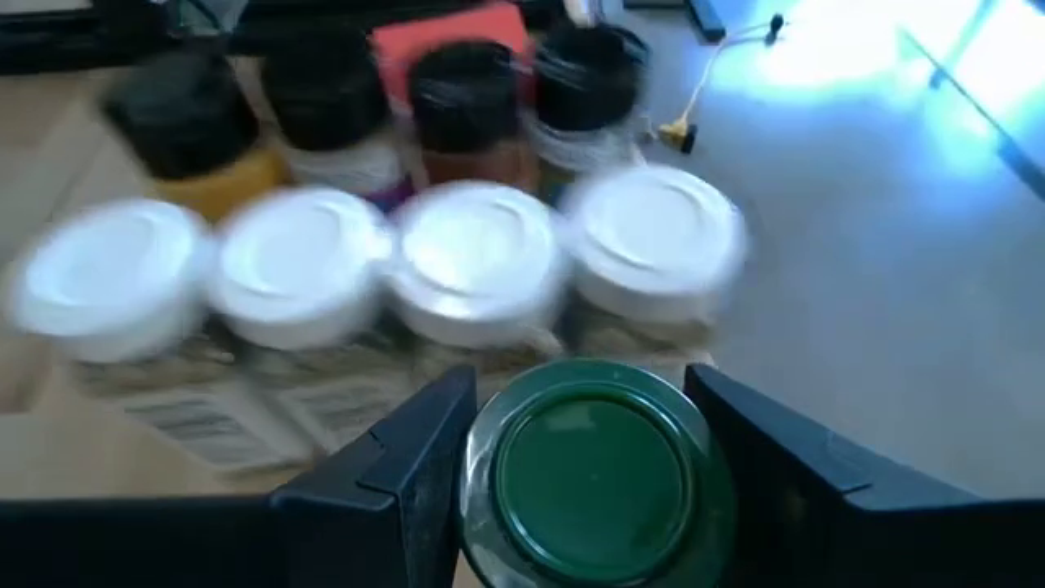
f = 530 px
In camera-relative terms, what left/right, up/down and forward/back movement carries the white lids at (x=475, y=245) to the position of the green-lid jar at (x=591, y=466)? Round it. 1 in right / 2 in down / 2 in back
Is a finger opening of 4.1 in too small for the white lids? no
